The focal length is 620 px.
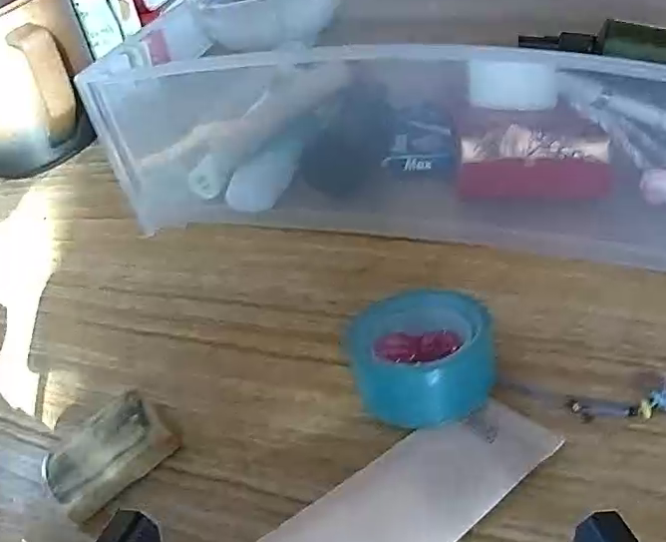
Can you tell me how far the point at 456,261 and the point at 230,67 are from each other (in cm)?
9.9

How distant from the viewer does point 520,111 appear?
6.54 inches

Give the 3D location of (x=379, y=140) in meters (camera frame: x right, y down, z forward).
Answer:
(0.014, -0.042, 0.193)

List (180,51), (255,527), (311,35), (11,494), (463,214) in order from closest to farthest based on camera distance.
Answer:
(255,527) < (11,494) < (463,214) < (180,51) < (311,35)

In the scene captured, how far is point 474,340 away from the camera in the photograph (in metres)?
0.150

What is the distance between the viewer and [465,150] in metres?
0.184

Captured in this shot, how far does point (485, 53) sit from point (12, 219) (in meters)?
0.266

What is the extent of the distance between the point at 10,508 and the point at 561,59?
0.207 metres

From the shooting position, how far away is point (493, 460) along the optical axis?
14.2 cm

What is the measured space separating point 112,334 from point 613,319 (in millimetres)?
172

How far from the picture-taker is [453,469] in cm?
14.1

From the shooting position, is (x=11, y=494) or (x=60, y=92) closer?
(x=11, y=494)

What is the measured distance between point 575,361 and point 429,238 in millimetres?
71

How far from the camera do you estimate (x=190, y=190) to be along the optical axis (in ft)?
0.785

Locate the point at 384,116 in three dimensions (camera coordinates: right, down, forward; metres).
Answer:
(0.015, -0.048, 0.185)

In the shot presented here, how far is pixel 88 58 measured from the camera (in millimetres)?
345

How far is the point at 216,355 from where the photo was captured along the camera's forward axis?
0.196 metres

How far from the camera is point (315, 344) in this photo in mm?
192

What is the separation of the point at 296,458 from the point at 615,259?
0.400 ft

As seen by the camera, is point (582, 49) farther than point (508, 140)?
Yes

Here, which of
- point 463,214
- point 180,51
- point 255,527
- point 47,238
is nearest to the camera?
point 255,527

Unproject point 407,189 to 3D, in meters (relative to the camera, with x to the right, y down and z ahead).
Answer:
(0.024, -0.027, 0.203)

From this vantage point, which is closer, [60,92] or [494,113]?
[494,113]
